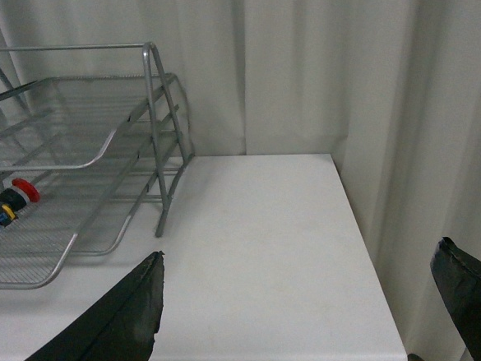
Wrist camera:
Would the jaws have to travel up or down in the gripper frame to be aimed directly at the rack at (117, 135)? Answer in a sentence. It's down in the gripper's frame.
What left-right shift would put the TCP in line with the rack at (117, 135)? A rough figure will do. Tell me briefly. 0.18 metres to the left, approximately.
